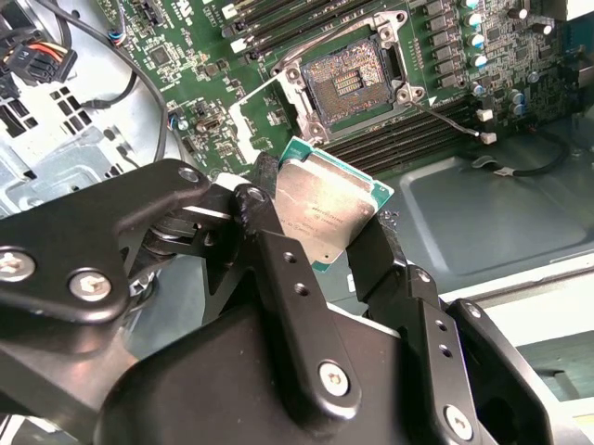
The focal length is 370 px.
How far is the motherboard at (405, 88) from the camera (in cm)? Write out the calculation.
Physical size ≈ 31.4 cm
Opposite edges: (160, 88), (572, 88)
Size in the image = 572 − 160 = 412 px
Distance from the camera = focal length × physical size ÷ size in the image = 370 × 31.4 ÷ 412 = 28.2 cm
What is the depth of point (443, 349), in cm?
8.9
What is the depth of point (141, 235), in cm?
9.0
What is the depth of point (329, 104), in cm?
28.4
